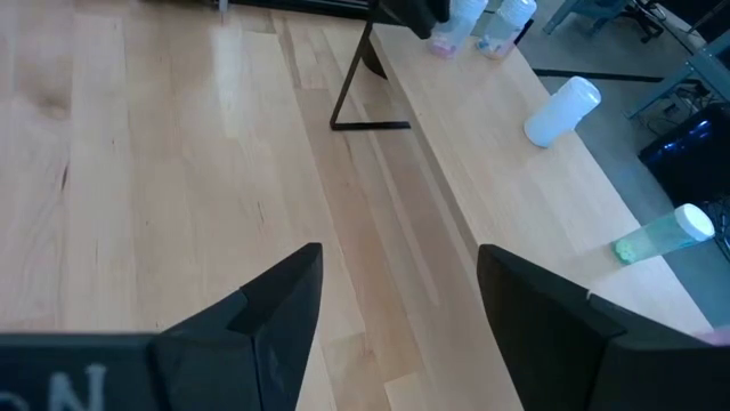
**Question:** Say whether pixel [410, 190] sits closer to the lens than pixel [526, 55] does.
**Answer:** yes

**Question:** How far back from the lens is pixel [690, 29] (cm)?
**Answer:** 306.4

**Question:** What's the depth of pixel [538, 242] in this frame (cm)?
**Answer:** 28.8

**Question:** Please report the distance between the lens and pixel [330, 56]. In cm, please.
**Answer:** 55.1

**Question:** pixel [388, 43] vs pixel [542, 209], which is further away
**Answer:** pixel [388, 43]

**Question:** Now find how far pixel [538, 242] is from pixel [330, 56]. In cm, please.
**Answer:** 41.1

